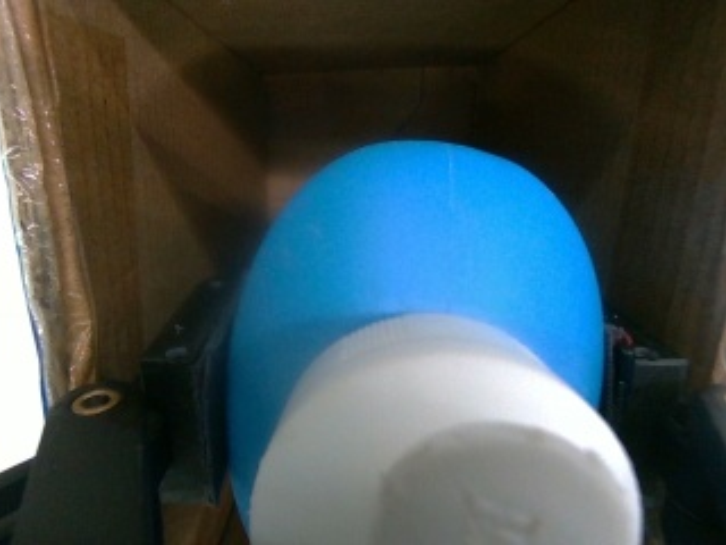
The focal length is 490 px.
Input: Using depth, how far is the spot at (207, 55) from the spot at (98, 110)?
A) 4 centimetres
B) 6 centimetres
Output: B
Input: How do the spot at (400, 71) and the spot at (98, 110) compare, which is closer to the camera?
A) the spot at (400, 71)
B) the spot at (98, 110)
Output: B
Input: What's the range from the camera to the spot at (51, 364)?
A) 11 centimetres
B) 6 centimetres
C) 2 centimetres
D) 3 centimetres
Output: B
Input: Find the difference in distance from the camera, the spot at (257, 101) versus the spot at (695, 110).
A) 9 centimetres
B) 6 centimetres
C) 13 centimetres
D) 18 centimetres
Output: C
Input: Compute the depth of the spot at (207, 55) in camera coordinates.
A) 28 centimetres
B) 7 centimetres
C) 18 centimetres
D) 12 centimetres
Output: D
